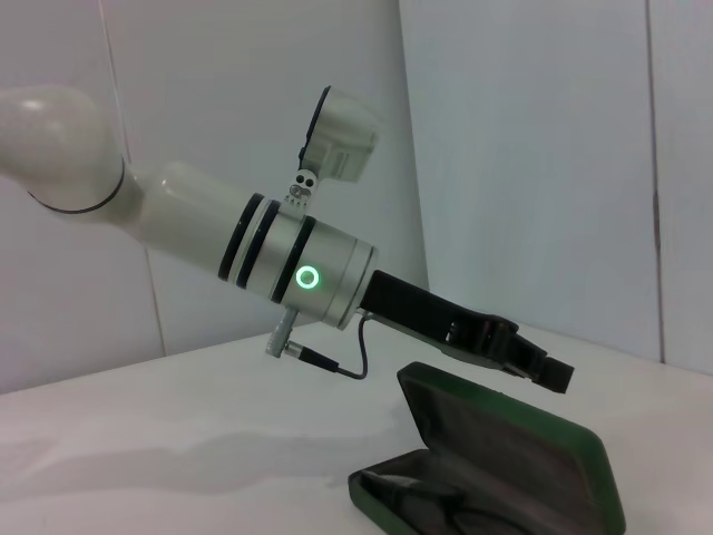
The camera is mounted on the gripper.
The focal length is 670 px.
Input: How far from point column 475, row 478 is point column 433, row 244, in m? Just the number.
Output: 0.519
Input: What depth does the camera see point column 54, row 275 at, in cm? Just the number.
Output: 74.2
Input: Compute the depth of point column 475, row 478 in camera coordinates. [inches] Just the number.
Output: 16.6
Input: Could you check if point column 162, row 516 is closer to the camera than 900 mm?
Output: Yes.
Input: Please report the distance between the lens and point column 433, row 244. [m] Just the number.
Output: 0.913
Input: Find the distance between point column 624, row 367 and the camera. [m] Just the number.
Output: 0.620
